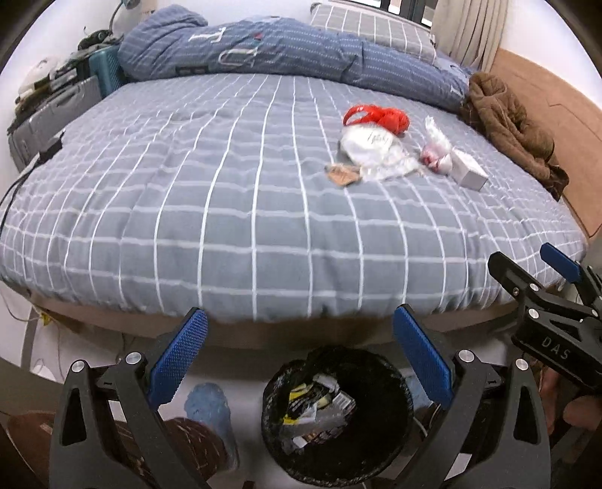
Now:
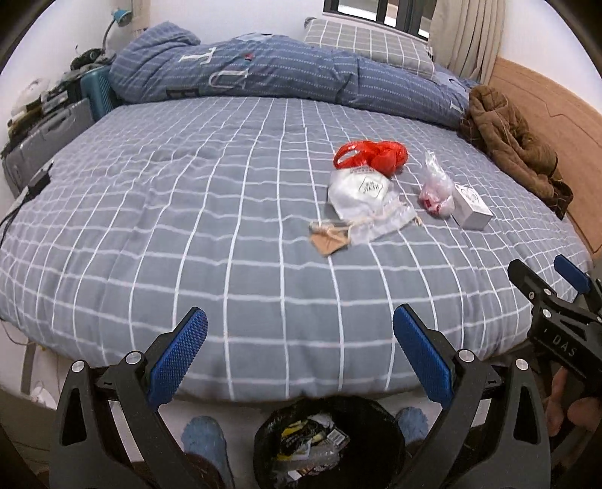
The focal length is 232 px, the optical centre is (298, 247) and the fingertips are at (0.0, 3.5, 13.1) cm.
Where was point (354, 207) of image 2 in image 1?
[363, 154]
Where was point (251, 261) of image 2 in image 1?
[275, 188]
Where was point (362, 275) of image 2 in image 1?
[375, 204]
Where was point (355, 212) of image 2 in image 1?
[364, 158]
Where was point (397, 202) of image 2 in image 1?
[401, 154]
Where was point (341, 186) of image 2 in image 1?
[351, 137]
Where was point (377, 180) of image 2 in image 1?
[383, 133]
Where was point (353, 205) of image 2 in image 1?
[362, 152]
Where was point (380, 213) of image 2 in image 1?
[387, 161]
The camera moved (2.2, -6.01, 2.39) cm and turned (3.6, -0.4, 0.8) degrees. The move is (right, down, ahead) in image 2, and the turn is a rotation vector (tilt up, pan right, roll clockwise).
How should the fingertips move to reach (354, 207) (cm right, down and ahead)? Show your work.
Match in image 1: (363, 154)
Lens distortion: too large to triangulate
Depth by eye ≈ 26.2 cm
Right of the camera ≈ 6.5 cm
Down from the camera ≈ -4.6 cm
From the fingertips = (right, down, depth) - fingertips = (6.5, -4.6, 26.2) - (0.0, 3.5, 13.1) = (6.5, -8.1, 13.1) cm
Between the fingers? no
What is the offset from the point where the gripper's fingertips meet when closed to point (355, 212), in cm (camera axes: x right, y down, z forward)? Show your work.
Match in image 1: (364, 158)
Lens distortion: too large to triangulate
Depth by eye ≈ 25.8 cm
Right of the camera ≈ 6.5 cm
Down from the camera ≈ -3.9 cm
From the fingertips = (right, down, depth) - fingertips = (6.5, -3.9, 25.8) - (0.0, 3.5, 13.1) = (6.5, -7.4, 12.7) cm
Between the fingers? no
